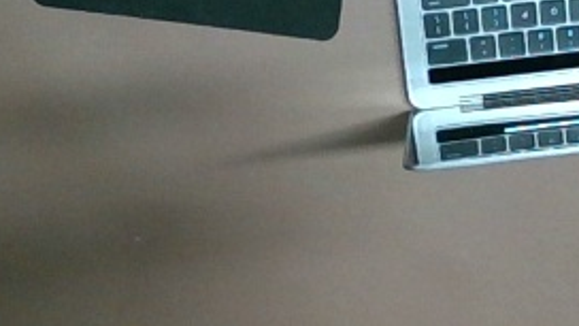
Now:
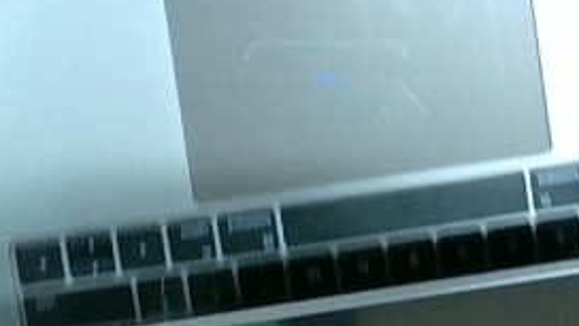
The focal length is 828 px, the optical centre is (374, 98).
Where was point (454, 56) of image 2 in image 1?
out of view
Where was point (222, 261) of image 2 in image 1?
out of view
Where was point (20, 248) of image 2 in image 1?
out of view
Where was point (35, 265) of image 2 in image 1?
out of view
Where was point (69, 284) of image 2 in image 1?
out of view
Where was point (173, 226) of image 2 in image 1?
out of view
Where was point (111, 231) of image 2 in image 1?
out of view
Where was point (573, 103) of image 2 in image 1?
out of view
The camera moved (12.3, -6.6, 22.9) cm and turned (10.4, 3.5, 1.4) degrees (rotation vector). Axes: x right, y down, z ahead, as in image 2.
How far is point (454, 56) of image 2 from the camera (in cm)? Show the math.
In image 1: out of view, so can't triangulate
Depth ≈ 31.2 cm
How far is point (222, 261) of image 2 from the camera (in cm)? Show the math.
In image 1: out of view, so can't triangulate
Depth ≈ 30.9 cm
